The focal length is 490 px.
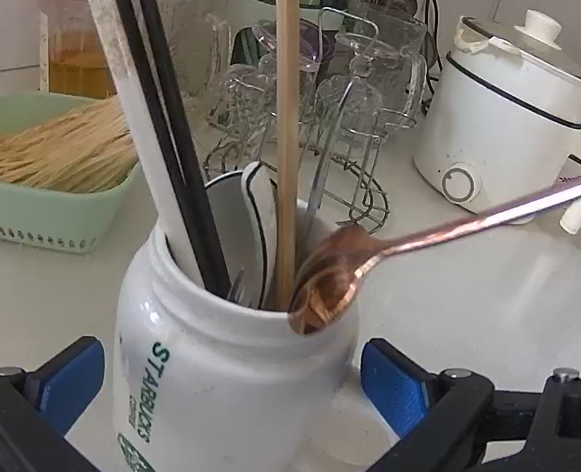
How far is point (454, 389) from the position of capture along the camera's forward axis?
3.78 inches

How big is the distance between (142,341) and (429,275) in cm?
30.6

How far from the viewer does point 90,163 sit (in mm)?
297

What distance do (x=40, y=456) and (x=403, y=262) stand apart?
0.37 metres

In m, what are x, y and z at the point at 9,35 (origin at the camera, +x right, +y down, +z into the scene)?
(-0.275, -0.203, 0.406)

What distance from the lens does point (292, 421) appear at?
0.17 metres

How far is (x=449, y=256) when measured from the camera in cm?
44.2

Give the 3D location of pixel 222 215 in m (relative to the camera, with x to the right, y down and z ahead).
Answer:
(-0.023, -0.007, 0.168)

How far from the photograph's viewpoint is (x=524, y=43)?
42.7 cm

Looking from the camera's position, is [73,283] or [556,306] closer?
[73,283]

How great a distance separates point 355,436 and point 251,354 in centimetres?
14.8

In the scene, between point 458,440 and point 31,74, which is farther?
point 31,74

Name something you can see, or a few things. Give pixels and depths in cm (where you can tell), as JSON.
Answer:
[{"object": "white spoon", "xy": [262, 226], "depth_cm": 16.6}, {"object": "wooden chopstick", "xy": [286, 81], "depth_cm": 16.6}, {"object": "copper spoon", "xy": [328, 285]}, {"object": "white stick", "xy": [127, 76], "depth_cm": 13.3}, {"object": "white ceramic jar", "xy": [235, 378], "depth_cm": 14.7}]

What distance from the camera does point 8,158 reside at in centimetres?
28.6

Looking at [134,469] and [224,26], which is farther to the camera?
[224,26]

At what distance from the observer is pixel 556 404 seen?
0.09 meters

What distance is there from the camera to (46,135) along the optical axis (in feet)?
0.97

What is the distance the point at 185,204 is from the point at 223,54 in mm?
314
